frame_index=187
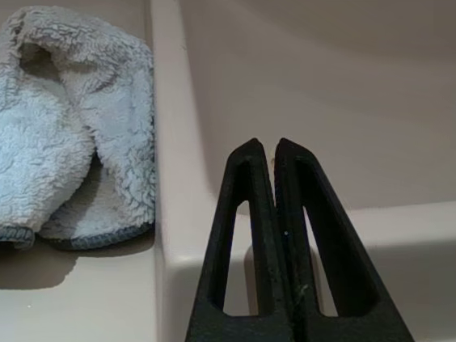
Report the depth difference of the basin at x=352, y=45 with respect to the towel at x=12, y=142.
Looks like 25.0 centimetres.

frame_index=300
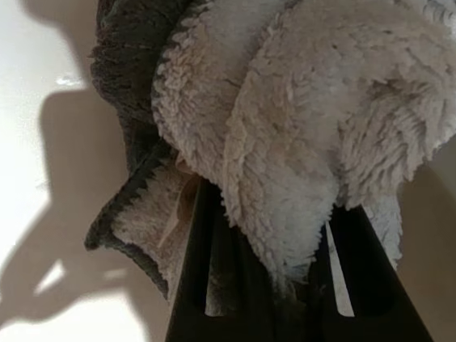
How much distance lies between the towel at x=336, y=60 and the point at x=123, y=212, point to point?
~6.5 centimetres

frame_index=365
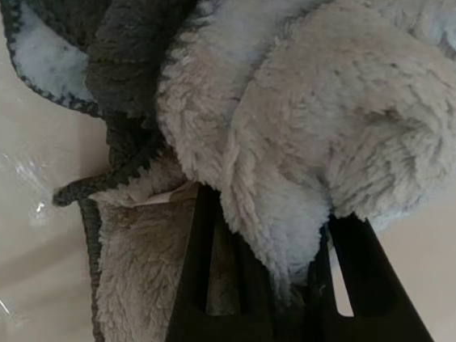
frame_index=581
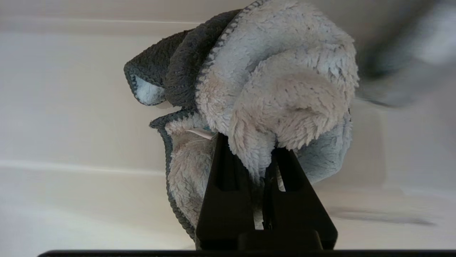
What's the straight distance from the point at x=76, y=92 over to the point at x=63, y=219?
Roughly 11.6 centimetres in a straight line.

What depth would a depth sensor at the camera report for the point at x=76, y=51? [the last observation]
Roughly 17.9 centimetres from the viewpoint.

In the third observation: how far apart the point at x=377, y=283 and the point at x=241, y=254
Estimated: 2.5 centimetres.

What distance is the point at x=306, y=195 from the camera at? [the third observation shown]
It's about 9.6 centimetres away.

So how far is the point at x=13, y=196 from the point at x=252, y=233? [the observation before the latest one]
It's about 7.6 centimetres.

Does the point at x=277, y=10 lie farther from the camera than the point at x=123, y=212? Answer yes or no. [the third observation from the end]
no

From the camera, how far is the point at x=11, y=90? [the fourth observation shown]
Somewhere near 17.2 centimetres.

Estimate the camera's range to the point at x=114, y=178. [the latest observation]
Roughly 19.5 centimetres from the viewpoint.

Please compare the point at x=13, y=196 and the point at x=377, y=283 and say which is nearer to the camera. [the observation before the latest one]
The point at x=377, y=283 is closer to the camera.

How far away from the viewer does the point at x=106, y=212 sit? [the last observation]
Close to 20.3 centimetres.

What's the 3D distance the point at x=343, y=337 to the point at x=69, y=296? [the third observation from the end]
Somewhere around 11.3 centimetres.

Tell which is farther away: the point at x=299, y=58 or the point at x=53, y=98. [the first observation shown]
The point at x=299, y=58 is more distant.

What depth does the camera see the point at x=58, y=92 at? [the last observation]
Roughly 16.7 centimetres.

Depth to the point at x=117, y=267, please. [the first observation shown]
About 21.6 centimetres from the camera.

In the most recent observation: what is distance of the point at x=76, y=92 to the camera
Approximately 16.6 centimetres.

